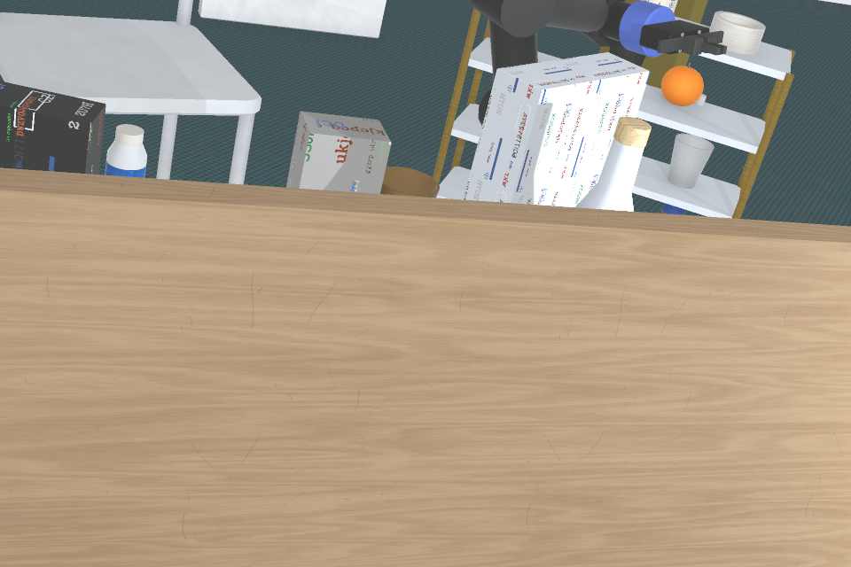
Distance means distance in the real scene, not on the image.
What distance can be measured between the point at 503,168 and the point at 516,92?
0.249ft

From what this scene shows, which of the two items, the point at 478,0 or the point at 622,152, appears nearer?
the point at 622,152

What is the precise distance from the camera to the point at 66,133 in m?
1.198

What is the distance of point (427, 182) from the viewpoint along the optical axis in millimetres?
1374

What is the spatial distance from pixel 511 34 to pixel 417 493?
80.6 centimetres

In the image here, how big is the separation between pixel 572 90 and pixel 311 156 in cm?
28.3

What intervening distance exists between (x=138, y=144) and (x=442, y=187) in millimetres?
1184

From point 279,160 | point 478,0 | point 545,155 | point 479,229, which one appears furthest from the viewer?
point 279,160

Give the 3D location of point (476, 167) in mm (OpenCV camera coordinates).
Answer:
(50, -114, 1196)

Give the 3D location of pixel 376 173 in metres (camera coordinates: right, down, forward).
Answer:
(-0.052, -0.117, 1.295)

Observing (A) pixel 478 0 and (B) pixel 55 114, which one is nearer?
(B) pixel 55 114

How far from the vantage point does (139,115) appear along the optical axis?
10.538 ft

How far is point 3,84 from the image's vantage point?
48.52 inches

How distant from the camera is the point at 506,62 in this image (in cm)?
137.5

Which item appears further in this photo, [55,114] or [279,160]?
[279,160]

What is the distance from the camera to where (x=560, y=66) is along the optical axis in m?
1.202

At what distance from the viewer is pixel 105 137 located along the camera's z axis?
3045 millimetres

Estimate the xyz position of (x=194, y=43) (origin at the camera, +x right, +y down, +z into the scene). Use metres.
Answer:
(-0.457, -0.475, 2.414)

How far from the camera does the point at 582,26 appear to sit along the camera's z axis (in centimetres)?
157.8

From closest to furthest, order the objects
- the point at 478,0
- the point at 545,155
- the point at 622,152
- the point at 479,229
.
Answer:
the point at 479,229, the point at 622,152, the point at 545,155, the point at 478,0

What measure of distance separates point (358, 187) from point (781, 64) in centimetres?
118.1

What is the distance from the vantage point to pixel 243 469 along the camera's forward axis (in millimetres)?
588

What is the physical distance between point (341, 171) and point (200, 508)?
2.388ft
